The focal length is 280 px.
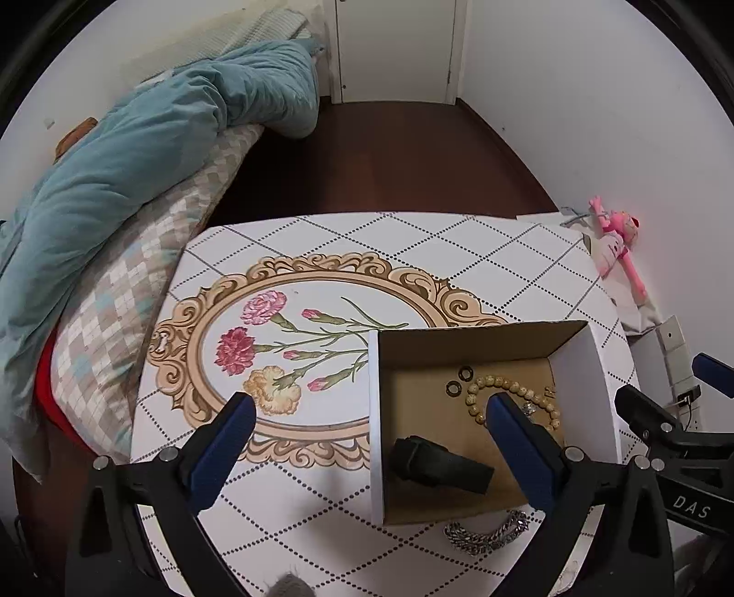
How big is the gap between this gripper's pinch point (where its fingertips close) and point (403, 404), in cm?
9.8

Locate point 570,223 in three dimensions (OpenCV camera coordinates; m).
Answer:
(0.589, -0.260, 0.645)

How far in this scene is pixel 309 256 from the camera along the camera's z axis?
0.296m

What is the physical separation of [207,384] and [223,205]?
1077 mm

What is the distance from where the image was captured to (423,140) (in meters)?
1.291

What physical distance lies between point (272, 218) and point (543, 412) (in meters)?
1.036

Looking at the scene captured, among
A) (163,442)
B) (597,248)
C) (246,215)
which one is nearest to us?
(163,442)

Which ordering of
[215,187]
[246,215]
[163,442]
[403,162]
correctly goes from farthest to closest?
[403,162], [246,215], [215,187], [163,442]

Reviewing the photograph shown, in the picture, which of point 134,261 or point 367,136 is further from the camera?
point 367,136

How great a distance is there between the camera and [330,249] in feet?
0.986

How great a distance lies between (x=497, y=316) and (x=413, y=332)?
0.419 ft

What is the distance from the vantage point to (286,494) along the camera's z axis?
180mm

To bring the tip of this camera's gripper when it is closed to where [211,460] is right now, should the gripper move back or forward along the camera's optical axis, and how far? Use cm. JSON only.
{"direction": "back", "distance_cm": 6.2}

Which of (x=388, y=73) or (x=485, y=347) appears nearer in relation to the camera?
(x=485, y=347)

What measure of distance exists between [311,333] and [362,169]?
3.598ft

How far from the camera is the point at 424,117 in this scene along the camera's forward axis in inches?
58.46

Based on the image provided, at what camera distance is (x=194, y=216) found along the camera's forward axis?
1.212 feet

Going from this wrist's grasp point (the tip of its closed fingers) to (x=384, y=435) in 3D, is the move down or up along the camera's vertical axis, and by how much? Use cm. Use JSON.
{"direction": "down", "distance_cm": 6.0}

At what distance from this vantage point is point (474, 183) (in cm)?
109.0

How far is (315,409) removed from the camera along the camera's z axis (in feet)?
0.709

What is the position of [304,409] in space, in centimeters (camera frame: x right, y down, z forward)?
(-5.3, 7.9, 21.6)

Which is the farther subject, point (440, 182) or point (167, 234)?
point (440, 182)

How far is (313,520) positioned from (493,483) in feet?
0.473

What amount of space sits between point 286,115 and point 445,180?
727mm

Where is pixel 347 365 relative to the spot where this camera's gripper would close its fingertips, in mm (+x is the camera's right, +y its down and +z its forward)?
(-18, 10, 105)

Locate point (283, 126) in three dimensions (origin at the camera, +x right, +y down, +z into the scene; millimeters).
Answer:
(-268, -578, 708)

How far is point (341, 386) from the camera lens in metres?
0.226
